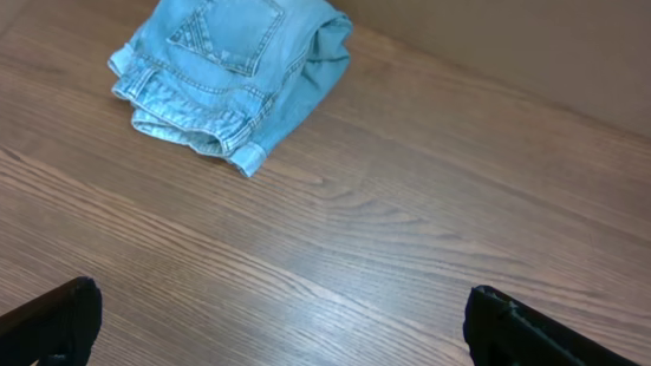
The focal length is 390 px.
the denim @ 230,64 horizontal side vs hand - left
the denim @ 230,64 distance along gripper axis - 418 millimeters
